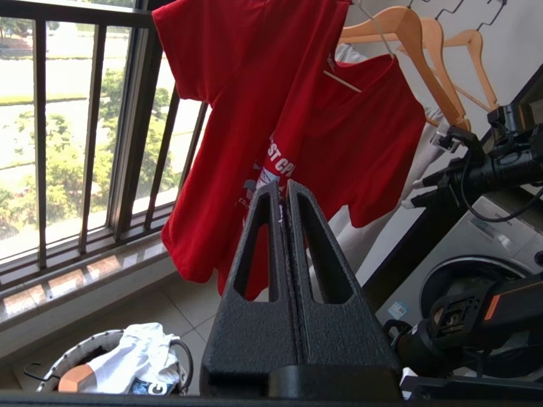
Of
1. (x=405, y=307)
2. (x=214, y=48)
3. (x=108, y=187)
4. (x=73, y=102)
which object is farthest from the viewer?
(x=405, y=307)

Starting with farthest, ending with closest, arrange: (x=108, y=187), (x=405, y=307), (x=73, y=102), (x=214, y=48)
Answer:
(x=405, y=307)
(x=108, y=187)
(x=73, y=102)
(x=214, y=48)

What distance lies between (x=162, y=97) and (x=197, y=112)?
16.8 centimetres

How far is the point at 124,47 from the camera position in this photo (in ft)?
3.035

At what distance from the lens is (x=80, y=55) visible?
81.3 centimetres

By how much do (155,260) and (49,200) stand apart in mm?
448

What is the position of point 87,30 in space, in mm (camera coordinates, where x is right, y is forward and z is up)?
(-407, 793, 383)

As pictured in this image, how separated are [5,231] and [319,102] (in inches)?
34.50

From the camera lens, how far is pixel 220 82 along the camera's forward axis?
635 mm

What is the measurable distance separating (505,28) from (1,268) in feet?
5.159

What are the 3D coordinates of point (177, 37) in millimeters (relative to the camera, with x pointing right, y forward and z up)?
(-154, 597, 272)

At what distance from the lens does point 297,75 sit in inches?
24.80

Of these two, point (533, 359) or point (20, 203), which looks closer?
point (20, 203)

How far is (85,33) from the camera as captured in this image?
79.3 centimetres

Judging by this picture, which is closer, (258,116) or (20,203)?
(258,116)

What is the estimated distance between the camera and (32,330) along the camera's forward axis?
3.440ft

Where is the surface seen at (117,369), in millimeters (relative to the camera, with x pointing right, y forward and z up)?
(-397, 925, -431)

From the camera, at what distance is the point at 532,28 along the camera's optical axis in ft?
3.525

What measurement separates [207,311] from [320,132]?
1.070m

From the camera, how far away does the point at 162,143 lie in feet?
3.851

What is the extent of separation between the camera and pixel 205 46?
60.7 cm

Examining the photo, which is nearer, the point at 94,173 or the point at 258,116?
the point at 258,116

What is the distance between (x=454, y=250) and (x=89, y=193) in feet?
4.269
